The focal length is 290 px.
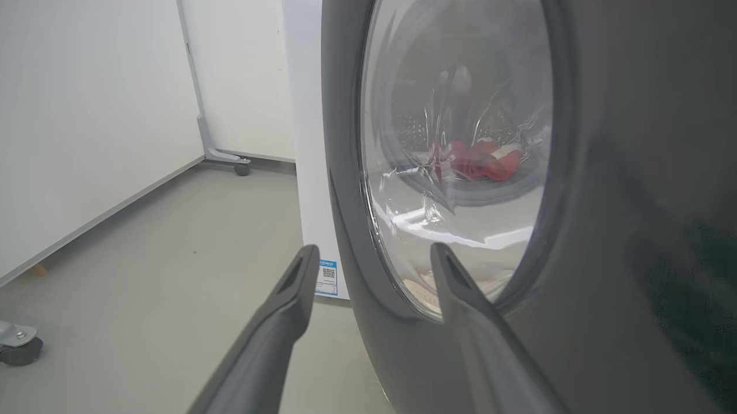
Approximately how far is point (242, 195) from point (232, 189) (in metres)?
0.063

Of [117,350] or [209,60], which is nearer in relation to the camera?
[117,350]

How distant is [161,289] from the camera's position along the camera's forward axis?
63.3 centimetres

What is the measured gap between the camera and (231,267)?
0.711m

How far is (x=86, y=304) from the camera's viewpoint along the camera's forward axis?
0.580 meters

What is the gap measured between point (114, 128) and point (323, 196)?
0.673 m

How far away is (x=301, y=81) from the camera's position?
0.394 m

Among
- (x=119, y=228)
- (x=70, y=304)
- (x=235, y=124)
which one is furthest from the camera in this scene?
(x=235, y=124)

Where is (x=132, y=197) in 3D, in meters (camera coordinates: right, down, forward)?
(-0.698, -0.025, 0.826)

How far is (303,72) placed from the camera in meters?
0.388

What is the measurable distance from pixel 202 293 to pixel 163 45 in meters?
0.751

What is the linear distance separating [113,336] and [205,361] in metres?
0.199

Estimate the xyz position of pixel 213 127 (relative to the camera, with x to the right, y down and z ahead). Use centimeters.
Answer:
(-58.9, -30.0, 107.8)

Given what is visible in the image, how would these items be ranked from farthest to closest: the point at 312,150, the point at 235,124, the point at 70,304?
the point at 235,124 > the point at 70,304 > the point at 312,150

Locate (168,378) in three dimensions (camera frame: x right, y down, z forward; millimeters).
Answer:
(-338, 292, 471)

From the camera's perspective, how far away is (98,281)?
63.8cm

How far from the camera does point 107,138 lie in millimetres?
714

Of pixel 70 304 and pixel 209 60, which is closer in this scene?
pixel 70 304

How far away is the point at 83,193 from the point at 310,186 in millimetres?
637

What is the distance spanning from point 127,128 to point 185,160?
0.879ft

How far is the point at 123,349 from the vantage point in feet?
1.663

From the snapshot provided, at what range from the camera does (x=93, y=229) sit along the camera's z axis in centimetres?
79.9
